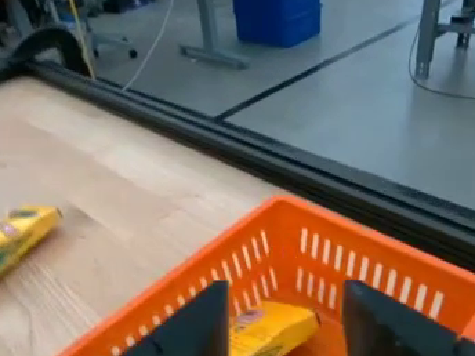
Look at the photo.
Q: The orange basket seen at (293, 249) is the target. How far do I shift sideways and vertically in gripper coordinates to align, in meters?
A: Right 0.016m, down 0.040m
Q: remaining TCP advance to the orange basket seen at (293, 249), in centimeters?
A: 12.0cm
